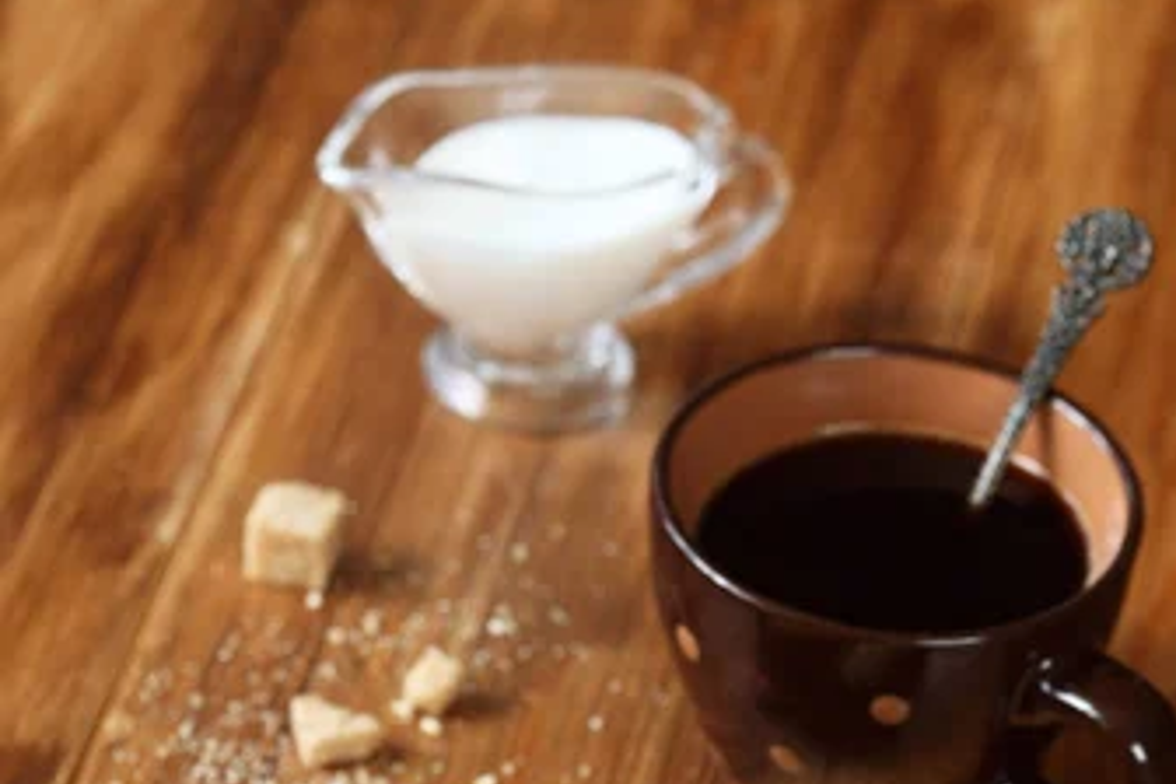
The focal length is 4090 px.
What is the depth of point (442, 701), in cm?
96.3
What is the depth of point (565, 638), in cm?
99.0
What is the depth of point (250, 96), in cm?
115.6
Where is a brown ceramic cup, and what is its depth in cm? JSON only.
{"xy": [890, 684], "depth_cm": 88.9}
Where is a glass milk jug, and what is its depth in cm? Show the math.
Pixel: (547, 222)
Opposite edges: (365, 229), (785, 208)
Size in pixels = √((785 − 365)² + (229 − 208)²) = 421 px
Actual size ≈ 10.8 cm
Depth = focal length × actual size / size in pixels = 4090 × 10.8 / 421 = 104.9 cm
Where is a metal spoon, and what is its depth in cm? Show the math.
Pixel: (1069, 316)
Opposite edges: (971, 505), (1125, 208)
Size in pixels = √((1125 − 971)² + (505 − 208)²) = 335 px
Actual size ≈ 7.6 cm
Depth = focal length × actual size / size in pixels = 4090 × 7.6 / 335 = 92.8 cm
